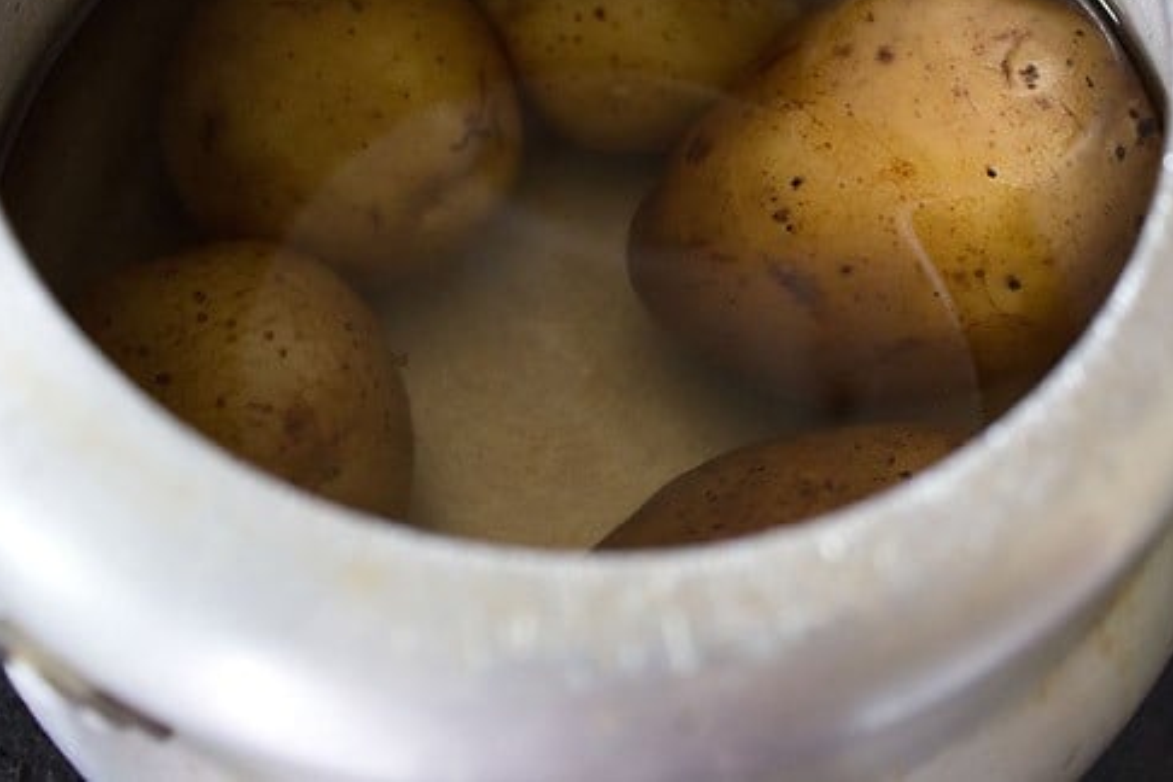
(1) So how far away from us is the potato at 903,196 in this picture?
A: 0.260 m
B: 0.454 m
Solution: B
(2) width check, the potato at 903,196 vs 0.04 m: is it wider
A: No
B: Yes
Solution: B
